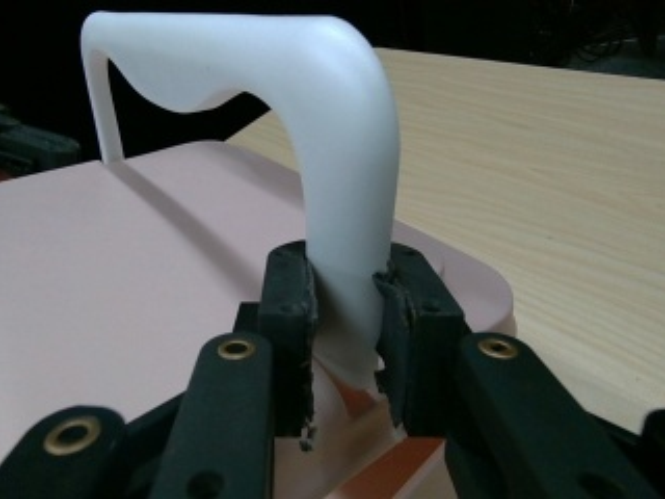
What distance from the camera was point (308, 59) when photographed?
76mm

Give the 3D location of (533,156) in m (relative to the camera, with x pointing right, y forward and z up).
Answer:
(0.182, 0.425, 0.085)

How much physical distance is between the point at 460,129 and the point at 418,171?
77mm

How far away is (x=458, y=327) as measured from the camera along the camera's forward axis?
7.5cm

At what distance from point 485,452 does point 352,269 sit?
0.125 ft

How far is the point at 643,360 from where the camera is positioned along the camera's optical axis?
0.896ft

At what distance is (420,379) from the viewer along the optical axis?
0.251 feet

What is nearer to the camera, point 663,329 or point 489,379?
point 489,379

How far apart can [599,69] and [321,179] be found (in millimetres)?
1894

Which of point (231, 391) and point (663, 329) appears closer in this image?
point (231, 391)

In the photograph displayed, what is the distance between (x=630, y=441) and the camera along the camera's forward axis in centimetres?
6.3

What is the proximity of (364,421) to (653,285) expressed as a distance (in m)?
0.287

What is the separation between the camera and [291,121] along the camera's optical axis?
8.3 cm

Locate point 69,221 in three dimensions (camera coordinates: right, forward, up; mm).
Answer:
(-110, 182, 12)

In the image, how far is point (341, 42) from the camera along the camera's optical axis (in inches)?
2.99

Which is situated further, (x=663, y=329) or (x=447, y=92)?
(x=447, y=92)

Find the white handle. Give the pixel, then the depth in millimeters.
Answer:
(279, 63), 80 millimeters

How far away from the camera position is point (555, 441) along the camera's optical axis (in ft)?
0.177
